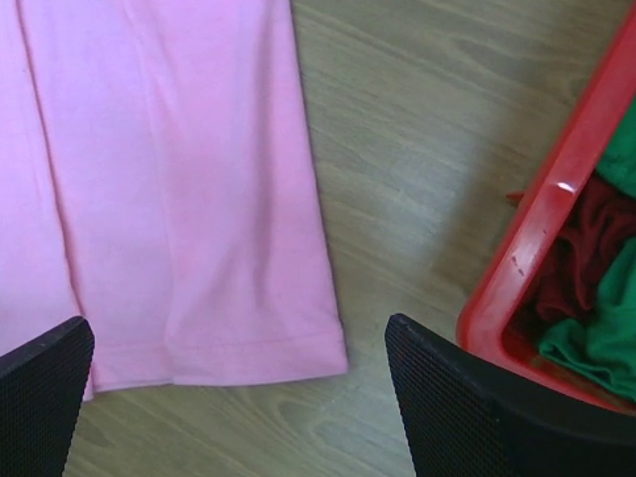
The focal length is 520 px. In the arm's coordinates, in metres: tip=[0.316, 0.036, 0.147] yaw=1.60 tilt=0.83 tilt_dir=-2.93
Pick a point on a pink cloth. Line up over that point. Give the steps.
Pink cloth: pixel (96, 98)
Going straight down, the gripper lands at: (290, 281)
Gap right in the image ≈ -0.109 m
Gap up in the image ≈ 0.102 m
Image right, in the arm's axes = (cos(yaw), sin(yaw)) = (cos(1.60), sin(1.60)) = (-0.029, 1.000)
Image up, in the arm's axes = (-sin(yaw), cos(yaw)) = (-1.000, -0.029)
Move = gap right · image right + gap up · image up = -0.109 · (-0.029, 1.000) + 0.102 · (-1.000, -0.029) = (-0.099, -0.112) m
Target = tip + move = (0.316, 0.036) + (-0.099, -0.112) = (0.217, -0.076) m
Length of the move = √((-0.099)² + (-0.112)²) = 0.149 m
Lined up already (within 0.02 m)? 0.149 ≥ 0.02, so no
